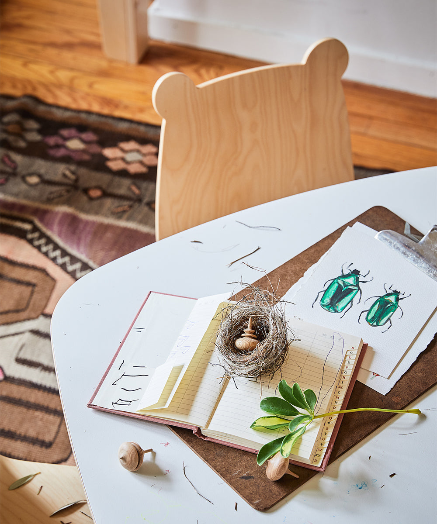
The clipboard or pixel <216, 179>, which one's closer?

clipboard

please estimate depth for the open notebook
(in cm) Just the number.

75.9

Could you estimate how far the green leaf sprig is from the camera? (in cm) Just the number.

71.3

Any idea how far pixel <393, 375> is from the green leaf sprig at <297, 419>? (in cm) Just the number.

13.7

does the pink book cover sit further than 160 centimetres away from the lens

No

